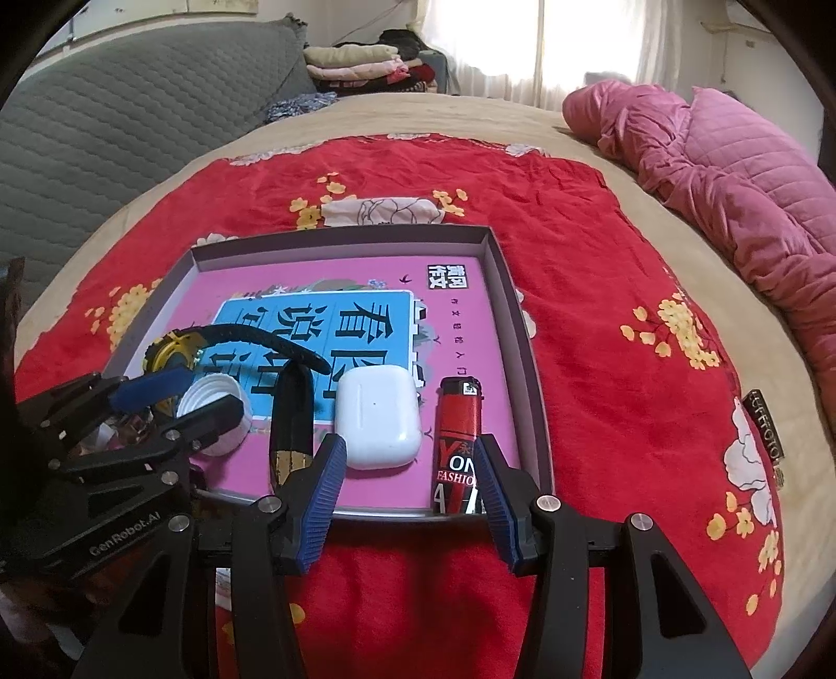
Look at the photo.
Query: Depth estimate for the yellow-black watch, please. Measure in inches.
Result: Approximately 6.7 inches
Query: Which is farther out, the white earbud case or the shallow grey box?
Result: The shallow grey box
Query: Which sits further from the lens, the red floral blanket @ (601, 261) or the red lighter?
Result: The red floral blanket
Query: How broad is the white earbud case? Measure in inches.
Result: Approximately 1.7 inches
